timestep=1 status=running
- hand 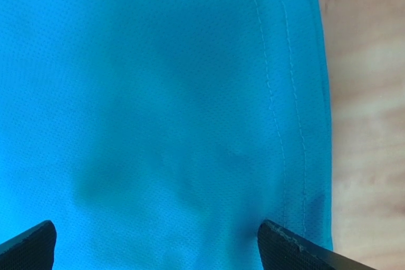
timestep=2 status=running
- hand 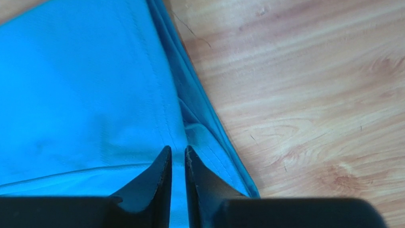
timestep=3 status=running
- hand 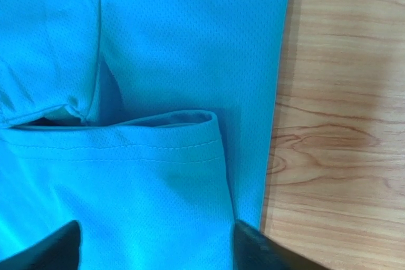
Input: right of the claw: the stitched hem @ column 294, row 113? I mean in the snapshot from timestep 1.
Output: Yes
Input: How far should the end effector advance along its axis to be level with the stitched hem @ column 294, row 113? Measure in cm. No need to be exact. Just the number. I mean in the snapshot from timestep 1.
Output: 2
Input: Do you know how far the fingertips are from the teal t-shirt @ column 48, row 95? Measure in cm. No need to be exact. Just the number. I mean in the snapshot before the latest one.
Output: 10
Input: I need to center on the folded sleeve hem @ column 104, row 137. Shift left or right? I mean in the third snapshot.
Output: left
